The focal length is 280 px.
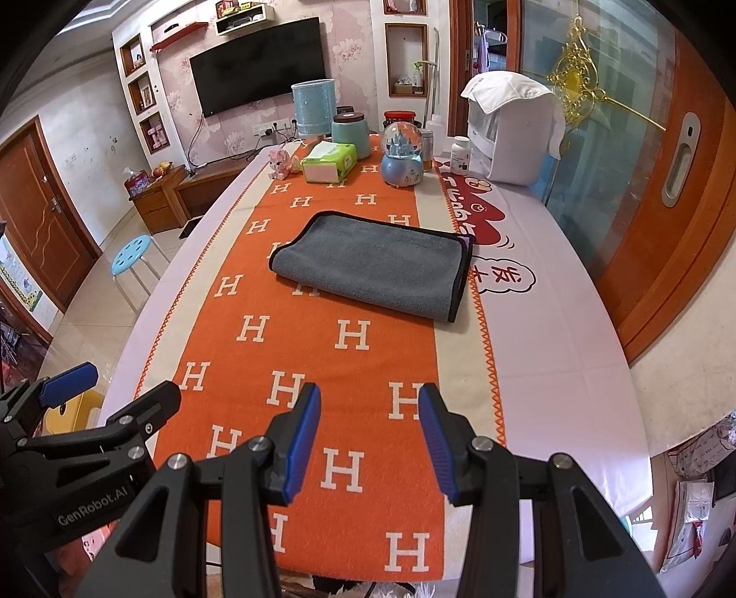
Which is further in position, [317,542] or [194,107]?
[194,107]

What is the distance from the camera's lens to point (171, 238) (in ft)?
6.493

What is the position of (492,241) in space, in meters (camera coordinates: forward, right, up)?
(0.482, 0.233, 0.140)

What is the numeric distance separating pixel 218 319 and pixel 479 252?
453 mm

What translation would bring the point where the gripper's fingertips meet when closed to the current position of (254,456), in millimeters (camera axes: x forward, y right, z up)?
(-55, -37, -7)

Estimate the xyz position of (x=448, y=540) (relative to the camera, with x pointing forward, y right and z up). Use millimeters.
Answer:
(211, 81, -229)

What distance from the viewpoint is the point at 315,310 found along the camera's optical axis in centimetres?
40.3

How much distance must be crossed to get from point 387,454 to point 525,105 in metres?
0.716

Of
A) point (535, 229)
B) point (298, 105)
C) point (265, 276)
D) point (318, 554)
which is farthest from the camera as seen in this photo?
point (298, 105)

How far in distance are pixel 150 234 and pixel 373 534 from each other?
3.070 metres

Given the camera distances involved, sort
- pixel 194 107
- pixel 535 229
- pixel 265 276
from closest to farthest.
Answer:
1. pixel 265 276
2. pixel 535 229
3. pixel 194 107

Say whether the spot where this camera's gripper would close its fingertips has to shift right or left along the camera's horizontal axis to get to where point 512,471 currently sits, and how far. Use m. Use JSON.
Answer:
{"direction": "right", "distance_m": 0.041}

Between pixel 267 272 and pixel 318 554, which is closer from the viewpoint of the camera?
pixel 318 554

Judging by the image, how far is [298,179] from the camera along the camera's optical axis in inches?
27.03

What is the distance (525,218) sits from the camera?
1.738ft

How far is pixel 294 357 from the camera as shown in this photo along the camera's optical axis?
35.7cm

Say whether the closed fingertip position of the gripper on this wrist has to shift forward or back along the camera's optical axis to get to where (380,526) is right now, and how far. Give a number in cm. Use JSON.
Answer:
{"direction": "forward", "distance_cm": 9.8}

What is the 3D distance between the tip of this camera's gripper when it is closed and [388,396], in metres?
0.199

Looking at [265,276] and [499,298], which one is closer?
[499,298]

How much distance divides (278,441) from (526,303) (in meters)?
0.414

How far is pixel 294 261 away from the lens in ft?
1.401

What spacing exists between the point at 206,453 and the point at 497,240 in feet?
1.911

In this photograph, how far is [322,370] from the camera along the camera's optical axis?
0.343m

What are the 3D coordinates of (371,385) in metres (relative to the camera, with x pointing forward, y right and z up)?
(0.328, 0.003, -0.083)

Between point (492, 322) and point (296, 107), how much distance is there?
32.72 inches

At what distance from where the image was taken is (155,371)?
0.350m

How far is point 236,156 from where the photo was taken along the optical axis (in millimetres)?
2028
